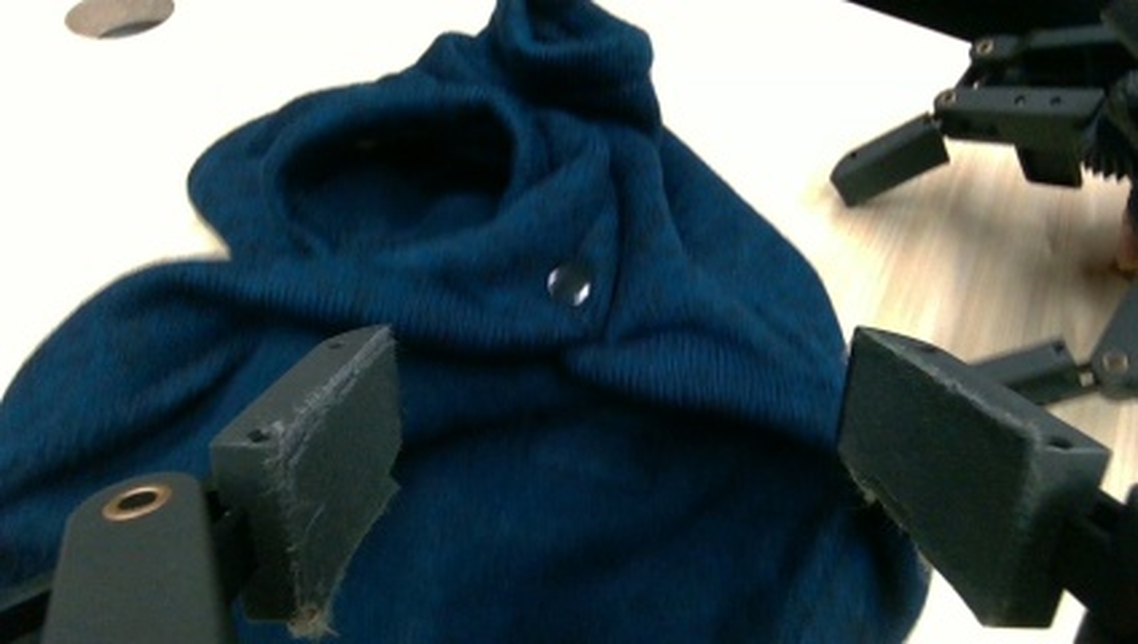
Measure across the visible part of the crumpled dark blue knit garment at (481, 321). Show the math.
Real size ~ 22.9 cm
Endpoints: (68, 321), (836, 321)
Size in the image = 836 - 68 = 768 px
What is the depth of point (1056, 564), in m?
0.063
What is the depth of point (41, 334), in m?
0.189
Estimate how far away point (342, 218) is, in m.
0.194
